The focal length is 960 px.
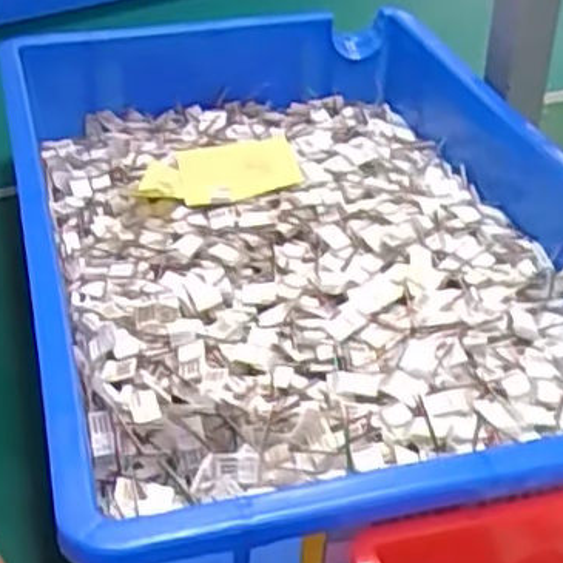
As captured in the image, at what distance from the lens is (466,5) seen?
1.124m

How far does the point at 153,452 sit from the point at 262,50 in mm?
361

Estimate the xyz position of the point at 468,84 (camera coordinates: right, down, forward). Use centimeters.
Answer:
(11.3, -12.0, 58.3)

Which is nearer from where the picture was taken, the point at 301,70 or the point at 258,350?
the point at 258,350

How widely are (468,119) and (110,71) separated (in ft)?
0.772

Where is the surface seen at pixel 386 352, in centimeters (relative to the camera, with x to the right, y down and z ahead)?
(4.8, 3.2, 44.5)

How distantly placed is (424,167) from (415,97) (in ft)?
0.347

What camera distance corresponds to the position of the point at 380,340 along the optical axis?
0.454 meters

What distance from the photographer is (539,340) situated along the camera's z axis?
1.489 feet

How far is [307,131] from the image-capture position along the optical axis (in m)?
0.637

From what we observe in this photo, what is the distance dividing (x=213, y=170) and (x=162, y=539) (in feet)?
1.044

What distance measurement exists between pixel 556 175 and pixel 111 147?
27.9cm

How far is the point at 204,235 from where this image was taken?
0.521m

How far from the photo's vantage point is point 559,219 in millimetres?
535

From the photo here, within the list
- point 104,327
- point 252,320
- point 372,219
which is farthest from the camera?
point 372,219

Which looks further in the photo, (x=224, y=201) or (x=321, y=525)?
(x=224, y=201)

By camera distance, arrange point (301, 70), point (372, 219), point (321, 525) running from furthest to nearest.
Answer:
point (301, 70) > point (372, 219) > point (321, 525)

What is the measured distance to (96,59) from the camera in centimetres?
62.8

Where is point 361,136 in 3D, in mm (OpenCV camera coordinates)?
(53, -96, 635)

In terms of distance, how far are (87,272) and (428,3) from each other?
76.0 cm

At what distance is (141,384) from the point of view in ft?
1.325

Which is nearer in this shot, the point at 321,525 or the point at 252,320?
the point at 321,525

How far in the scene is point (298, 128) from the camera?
64.8 cm
